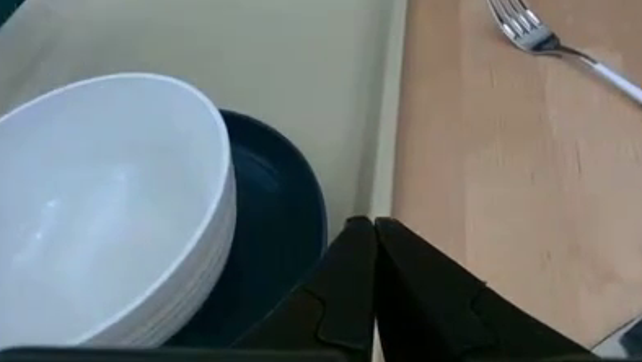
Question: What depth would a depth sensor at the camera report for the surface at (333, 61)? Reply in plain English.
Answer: In camera coordinates, the surface at (333, 61) has a depth of 14.3 inches.

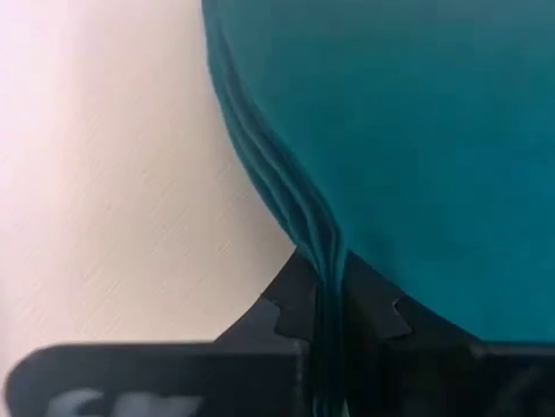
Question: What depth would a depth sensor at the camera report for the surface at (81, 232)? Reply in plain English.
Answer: In camera coordinates, the surface at (81, 232) has a depth of 4.5 inches.

